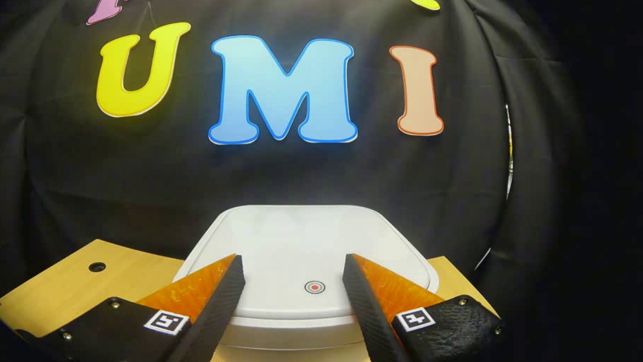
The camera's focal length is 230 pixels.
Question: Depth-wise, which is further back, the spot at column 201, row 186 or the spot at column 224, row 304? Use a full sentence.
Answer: For the spot at column 201, row 186 versus the spot at column 224, row 304, the deeper object is the spot at column 201, row 186.

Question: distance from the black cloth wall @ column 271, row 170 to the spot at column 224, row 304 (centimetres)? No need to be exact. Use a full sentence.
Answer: The distance of the black cloth wall @ column 271, row 170 from the spot at column 224, row 304 is about 40 centimeters.

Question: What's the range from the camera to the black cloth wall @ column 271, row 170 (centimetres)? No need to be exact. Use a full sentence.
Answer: The black cloth wall @ column 271, row 170 appears at a camera distance of 47 centimeters.

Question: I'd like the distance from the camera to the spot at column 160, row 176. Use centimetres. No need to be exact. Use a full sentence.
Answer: From the lens, the spot at column 160, row 176 is about 42 centimeters away.

